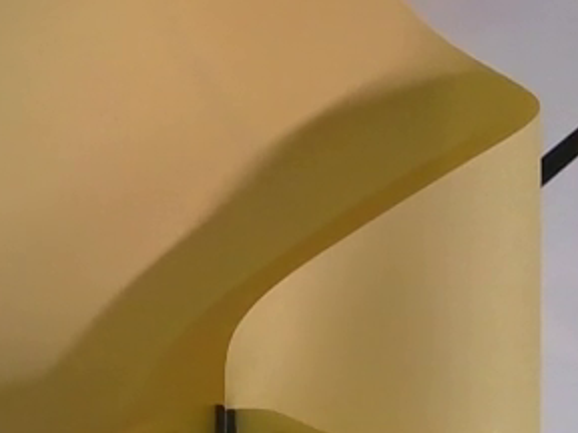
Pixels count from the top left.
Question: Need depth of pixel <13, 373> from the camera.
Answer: about 10.1 cm

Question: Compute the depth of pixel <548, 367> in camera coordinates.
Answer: about 13.5 cm

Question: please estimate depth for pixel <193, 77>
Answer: about 11.9 cm

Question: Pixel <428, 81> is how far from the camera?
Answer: about 13.2 cm

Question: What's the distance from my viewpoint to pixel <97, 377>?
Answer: about 10.4 cm

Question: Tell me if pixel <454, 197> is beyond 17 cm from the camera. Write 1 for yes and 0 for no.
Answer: 0

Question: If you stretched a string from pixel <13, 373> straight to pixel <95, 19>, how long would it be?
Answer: about 5.2 cm

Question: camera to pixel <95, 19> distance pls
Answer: about 11.4 cm

